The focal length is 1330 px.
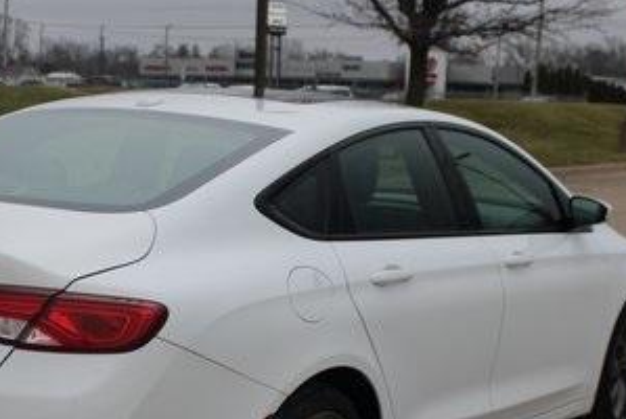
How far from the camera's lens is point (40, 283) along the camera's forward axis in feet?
11.1

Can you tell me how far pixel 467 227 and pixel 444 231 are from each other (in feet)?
0.57

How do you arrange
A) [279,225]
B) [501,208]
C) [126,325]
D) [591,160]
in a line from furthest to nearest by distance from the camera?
1. [591,160]
2. [501,208]
3. [279,225]
4. [126,325]

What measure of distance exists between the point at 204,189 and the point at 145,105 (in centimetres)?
100

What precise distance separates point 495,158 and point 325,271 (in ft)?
5.34

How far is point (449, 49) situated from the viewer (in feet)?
95.5

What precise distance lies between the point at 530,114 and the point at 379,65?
4319 cm

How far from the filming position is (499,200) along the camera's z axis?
5437 millimetres

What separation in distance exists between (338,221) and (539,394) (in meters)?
1.51

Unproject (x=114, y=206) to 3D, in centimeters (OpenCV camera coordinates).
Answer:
(-57, -1, 383)

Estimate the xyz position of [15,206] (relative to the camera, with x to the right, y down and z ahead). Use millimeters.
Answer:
(-866, -12, 3838)

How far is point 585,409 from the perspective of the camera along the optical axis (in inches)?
235

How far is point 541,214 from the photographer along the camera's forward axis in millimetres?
5669

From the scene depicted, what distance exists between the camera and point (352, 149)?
15.0ft

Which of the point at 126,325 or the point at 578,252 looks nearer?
the point at 126,325

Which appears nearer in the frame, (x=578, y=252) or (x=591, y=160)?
(x=578, y=252)

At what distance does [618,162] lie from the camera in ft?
85.3

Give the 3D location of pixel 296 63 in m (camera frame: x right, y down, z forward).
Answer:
(-0.93, -7.71, 71.67)

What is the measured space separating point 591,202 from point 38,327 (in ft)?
10.2

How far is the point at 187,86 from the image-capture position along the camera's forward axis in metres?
5.58

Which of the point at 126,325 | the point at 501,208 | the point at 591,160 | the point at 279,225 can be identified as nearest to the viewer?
the point at 126,325

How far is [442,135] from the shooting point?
17.0 ft

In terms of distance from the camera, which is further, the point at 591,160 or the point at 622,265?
the point at 591,160
